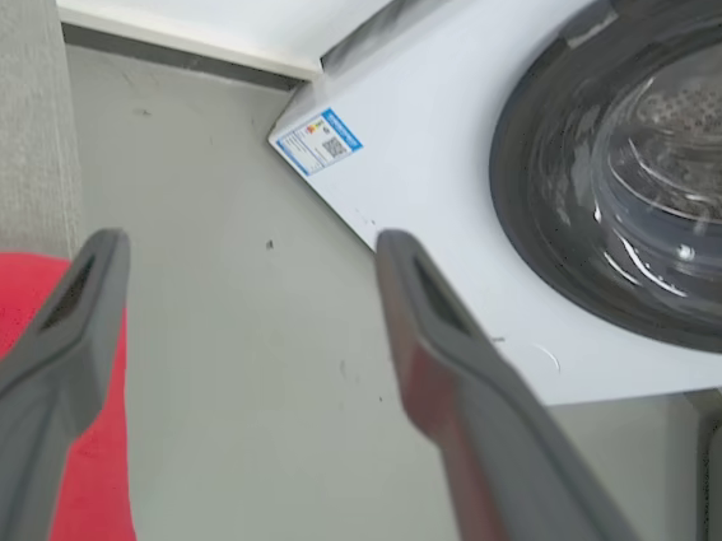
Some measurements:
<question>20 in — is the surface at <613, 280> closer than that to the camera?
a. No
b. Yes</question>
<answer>a.</answer>
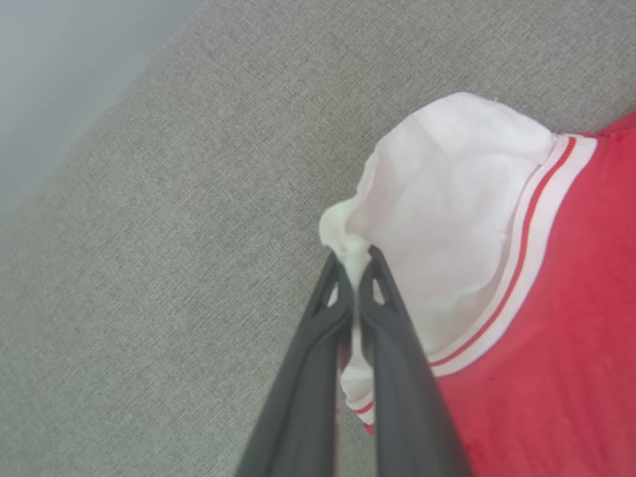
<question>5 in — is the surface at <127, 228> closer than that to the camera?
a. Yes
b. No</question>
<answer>b.</answer>
